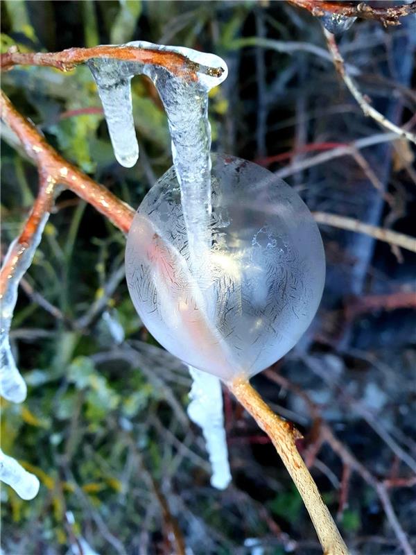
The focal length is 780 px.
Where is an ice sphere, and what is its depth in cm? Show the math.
Position in the image: (231, 271)
Edges: (219, 375), (236, 159)
Apparent size = √((236 − 219)² + (375 − 159)²) = 217 px
Actual size ≈ 4.0 cm
Distance = focal length × actual size ÷ apparent size = 780 × 4.0 ÷ 217 = 14.4 cm
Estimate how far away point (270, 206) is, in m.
0.143
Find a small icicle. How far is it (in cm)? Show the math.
Position in the image: (210, 423)
Edges: (199, 370), (224, 488)
Apparent size = √((224 − 199)² + (488 − 370)²) = 121 px
Actual size ≈ 2.8 cm
Distance = focal length × actual size ÷ apparent size = 780 × 2.8 ÷ 121 = 18.0 cm
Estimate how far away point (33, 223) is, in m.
0.156
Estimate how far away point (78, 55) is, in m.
0.138
